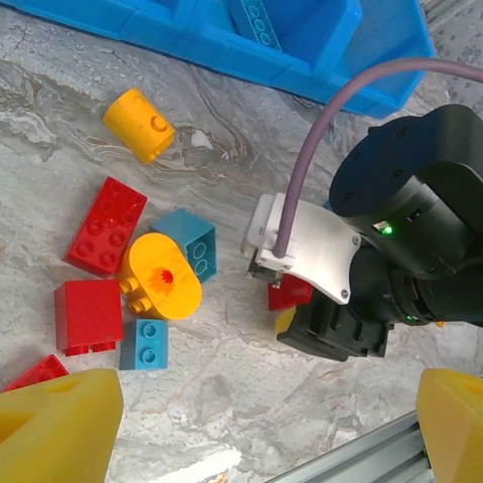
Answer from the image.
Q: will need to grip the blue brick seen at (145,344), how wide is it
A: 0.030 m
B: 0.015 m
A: A
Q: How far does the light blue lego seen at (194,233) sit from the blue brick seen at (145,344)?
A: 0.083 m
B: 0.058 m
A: A
